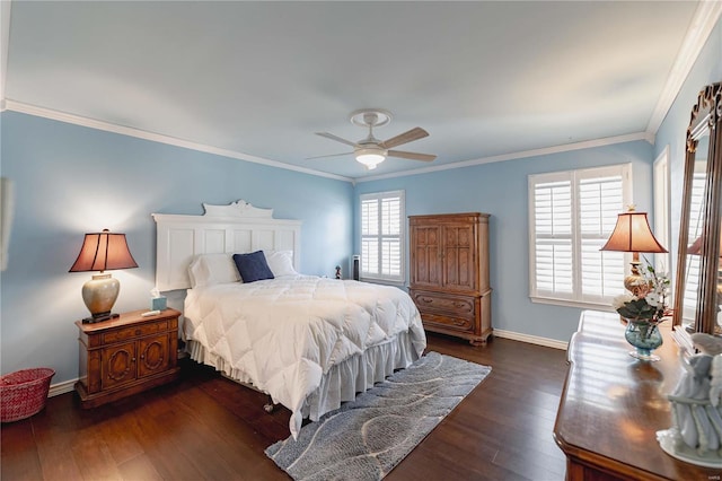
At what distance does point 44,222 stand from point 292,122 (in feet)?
7.92

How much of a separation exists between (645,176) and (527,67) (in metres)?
2.42

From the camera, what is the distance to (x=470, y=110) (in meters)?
2.81

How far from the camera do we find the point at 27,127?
270 cm

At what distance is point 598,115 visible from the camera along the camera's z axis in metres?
2.94

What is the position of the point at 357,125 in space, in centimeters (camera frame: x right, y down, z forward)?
(-4, -116, 312)

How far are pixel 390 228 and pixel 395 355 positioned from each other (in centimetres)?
274

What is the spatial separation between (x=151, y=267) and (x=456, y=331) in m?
3.82

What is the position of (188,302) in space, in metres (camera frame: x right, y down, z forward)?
(-1.92, 0.69, 3.44)

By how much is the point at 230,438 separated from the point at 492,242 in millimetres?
3879

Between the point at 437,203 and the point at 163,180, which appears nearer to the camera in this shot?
the point at 163,180

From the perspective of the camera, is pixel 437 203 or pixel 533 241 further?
pixel 437 203

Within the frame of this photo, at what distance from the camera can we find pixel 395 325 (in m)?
3.02

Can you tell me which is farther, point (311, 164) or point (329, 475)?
point (311, 164)

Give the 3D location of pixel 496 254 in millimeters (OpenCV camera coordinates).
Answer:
(1950, 202, 4414)

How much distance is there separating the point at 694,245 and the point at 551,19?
1.42m

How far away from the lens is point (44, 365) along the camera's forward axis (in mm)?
2781

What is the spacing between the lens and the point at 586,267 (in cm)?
372

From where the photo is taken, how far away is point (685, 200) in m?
1.81

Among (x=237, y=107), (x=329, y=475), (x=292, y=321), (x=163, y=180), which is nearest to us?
(x=329, y=475)

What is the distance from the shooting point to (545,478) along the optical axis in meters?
1.81

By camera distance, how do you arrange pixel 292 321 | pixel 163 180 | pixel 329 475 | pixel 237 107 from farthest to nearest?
pixel 163 180, pixel 237 107, pixel 292 321, pixel 329 475

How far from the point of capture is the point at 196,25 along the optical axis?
1.71 metres
